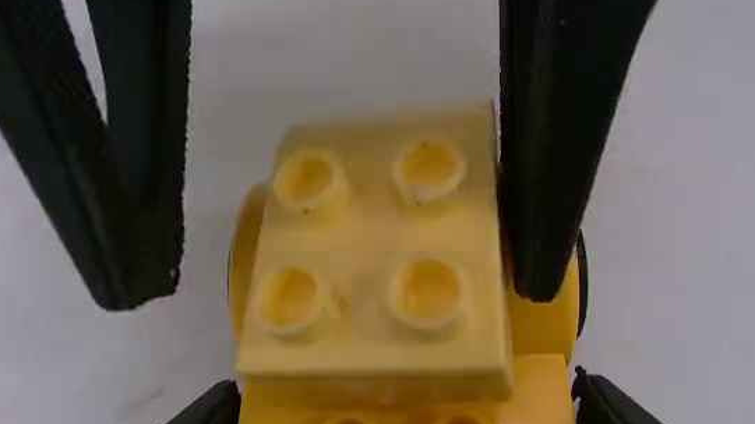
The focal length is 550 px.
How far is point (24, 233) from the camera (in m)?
0.127
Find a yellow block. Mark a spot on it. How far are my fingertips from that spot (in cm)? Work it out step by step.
Where the fingertips would meet: pixel (411, 409), depth ≈ 9.5 cm
Yellow block: pixel (376, 300), depth ≈ 7.1 cm
Ahead = object depth − fingertip depth = 7.1 − 9.5 = -2.4 cm
Right of the fingertips ≈ -0.5 cm
Down from the fingertips ≈ -2.3 cm
Straight-line distance = √(ahead² + right² + down²) = √((-2.4)² + (-0.5)² + (-2.3)²) = 3.4 cm
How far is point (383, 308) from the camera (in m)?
0.070
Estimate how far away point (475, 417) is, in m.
0.075
